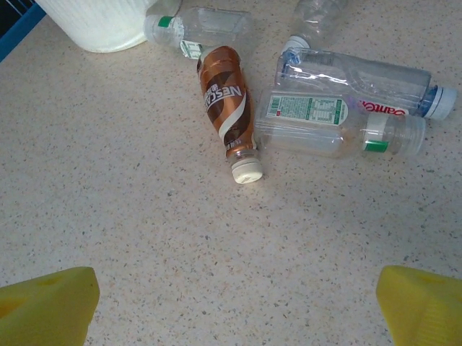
If the picture were gradually cropped from its right side, which of the label-up bottle at x=325, y=122 or the brown bottle at x=225, y=101 would survive longer? the brown bottle
To bring the crushed bottle at x=361, y=76 within the gripper's grasp, should the gripper travel toward the camera image's left side? no
Which side of the label-up bottle at x=325, y=122 is the green-labelled bottle at x=206, y=29 on, left or right? left
Suppose the crushed bottle at x=361, y=76 leans over sideways onto the brown bottle at x=225, y=101. Which side of the crushed bottle at x=361, y=76 should be propped, right or left, camera's view? left
